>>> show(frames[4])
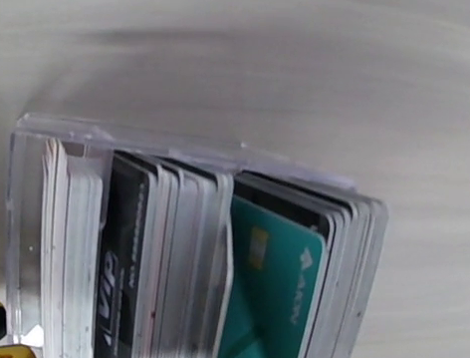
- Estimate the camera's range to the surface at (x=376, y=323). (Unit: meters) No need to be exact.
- About 0.18 metres
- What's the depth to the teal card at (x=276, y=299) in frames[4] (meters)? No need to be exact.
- About 0.10 metres
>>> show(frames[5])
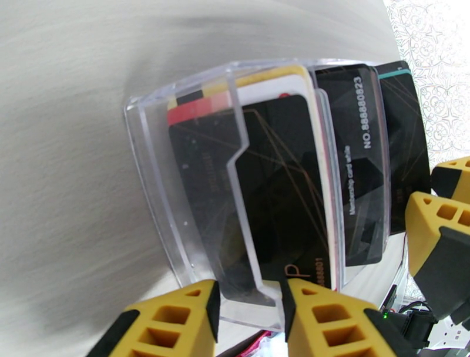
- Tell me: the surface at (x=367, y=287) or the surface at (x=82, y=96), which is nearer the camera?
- The surface at (x=82, y=96)
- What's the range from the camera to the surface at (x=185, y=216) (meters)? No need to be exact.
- About 0.09 metres
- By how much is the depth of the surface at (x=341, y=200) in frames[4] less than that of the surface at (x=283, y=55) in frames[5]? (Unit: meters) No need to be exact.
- 0.06 metres
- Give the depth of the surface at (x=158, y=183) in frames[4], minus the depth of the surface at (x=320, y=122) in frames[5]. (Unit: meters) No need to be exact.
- 0.03 metres
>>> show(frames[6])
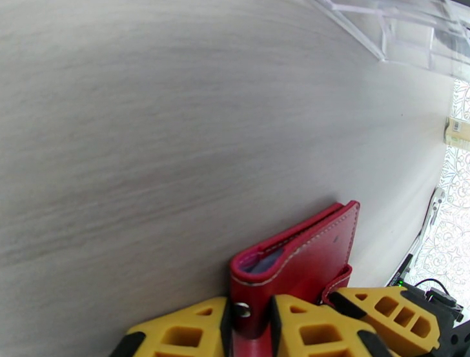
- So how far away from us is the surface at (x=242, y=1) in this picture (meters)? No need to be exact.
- About 0.06 metres
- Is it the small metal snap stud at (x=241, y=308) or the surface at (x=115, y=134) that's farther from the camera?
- The small metal snap stud at (x=241, y=308)
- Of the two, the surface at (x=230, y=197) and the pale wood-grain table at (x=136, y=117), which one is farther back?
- The surface at (x=230, y=197)
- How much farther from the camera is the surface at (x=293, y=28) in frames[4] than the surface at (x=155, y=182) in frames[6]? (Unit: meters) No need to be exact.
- 0.10 metres
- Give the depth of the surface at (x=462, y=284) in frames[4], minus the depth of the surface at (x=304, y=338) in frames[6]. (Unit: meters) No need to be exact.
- 0.12 metres
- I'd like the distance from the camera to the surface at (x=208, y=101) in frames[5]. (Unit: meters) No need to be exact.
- About 0.07 metres
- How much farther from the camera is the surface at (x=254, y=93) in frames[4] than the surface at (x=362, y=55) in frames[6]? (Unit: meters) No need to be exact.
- 0.06 metres
